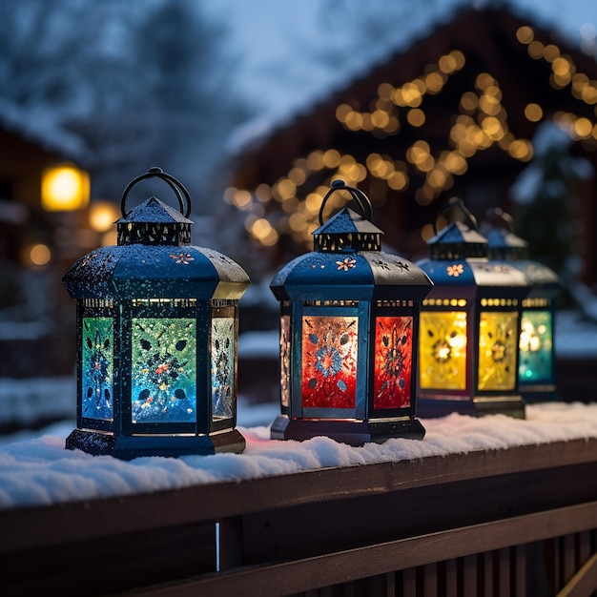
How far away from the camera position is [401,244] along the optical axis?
12.0 m

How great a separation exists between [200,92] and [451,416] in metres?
30.5

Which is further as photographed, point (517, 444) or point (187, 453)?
point (517, 444)

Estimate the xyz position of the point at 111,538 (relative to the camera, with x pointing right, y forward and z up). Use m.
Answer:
(-0.38, 2.11, -0.49)

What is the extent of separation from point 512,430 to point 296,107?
912 cm

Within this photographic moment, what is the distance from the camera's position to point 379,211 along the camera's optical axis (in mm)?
13266

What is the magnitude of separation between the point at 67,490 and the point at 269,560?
2.05ft

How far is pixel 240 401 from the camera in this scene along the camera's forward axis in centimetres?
898

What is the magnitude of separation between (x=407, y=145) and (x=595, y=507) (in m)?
9.84

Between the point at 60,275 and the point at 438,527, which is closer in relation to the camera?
the point at 438,527

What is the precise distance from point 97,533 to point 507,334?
1737 millimetres

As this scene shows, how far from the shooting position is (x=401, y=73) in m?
11.6

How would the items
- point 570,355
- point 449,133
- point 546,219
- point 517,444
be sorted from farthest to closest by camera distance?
point 449,133
point 546,219
point 570,355
point 517,444

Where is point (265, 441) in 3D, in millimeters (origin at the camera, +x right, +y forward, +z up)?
(-88, 2766, -380)

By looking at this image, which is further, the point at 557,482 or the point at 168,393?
the point at 557,482

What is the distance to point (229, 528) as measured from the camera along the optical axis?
2367 millimetres

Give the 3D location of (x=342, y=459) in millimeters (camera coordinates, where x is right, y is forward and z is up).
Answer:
(107, 2492, -386)

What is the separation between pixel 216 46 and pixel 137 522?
33290 millimetres

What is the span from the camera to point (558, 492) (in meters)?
3.15

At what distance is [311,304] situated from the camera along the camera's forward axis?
2750mm

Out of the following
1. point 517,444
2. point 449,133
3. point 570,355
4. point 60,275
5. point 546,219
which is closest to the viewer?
point 517,444

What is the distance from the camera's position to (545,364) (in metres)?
3.78

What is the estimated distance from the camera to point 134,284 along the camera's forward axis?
240cm
